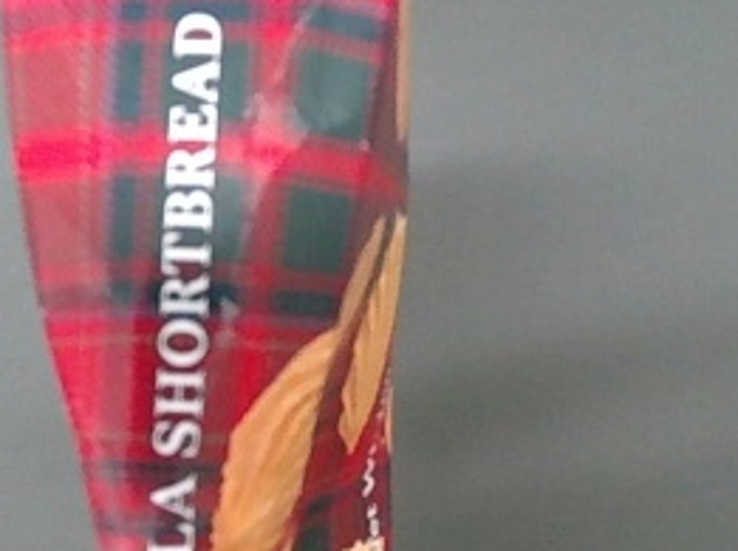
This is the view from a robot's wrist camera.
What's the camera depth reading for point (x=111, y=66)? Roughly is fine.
10 centimetres
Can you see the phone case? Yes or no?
no
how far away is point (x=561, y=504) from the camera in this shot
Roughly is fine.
41 centimetres
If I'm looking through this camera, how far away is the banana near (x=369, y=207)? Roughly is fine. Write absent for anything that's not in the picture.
absent
